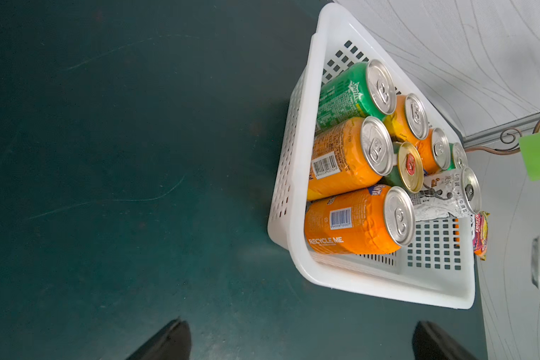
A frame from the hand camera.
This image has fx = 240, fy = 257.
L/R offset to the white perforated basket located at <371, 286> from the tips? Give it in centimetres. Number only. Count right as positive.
6.0
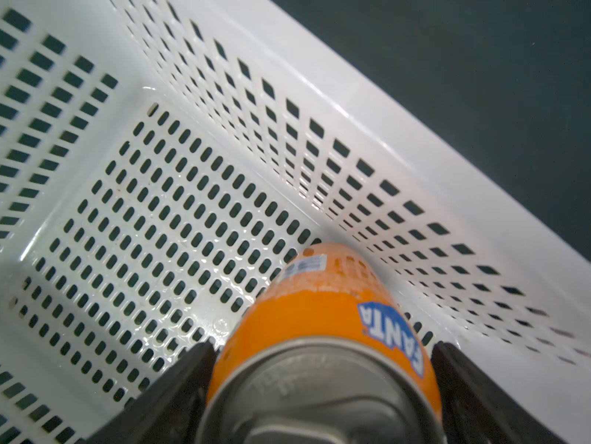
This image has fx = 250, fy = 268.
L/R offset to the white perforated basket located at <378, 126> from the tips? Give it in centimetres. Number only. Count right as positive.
1.6
